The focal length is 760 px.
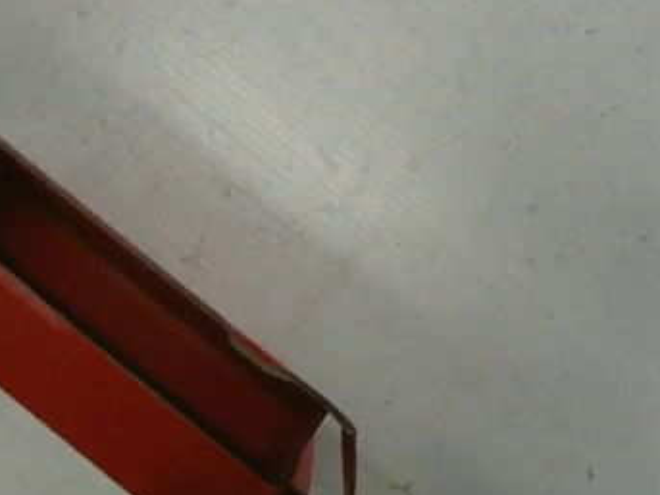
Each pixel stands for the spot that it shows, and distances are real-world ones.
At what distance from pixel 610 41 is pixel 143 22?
6.05 inches

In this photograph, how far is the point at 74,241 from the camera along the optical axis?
23.1 cm

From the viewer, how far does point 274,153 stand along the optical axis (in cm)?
24.3

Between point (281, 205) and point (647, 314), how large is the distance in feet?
0.399

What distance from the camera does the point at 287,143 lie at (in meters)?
0.243

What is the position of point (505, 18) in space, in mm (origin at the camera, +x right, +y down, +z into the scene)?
(58, -75, 248)

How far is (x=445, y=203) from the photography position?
0.243m

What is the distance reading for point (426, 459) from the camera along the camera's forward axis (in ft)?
0.781

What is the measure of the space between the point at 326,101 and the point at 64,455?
139mm

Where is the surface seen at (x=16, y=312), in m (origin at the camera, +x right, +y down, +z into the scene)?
(-0.069, 0.014, 0.166)

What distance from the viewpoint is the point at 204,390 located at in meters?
0.229

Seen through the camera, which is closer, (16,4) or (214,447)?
(214,447)

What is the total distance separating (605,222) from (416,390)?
0.265ft

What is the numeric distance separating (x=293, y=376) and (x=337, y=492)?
0.134 feet

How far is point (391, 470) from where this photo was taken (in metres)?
0.237

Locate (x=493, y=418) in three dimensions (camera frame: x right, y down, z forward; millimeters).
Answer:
(51, 53, 239)

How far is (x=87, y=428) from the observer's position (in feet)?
0.540

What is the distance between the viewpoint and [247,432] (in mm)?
227
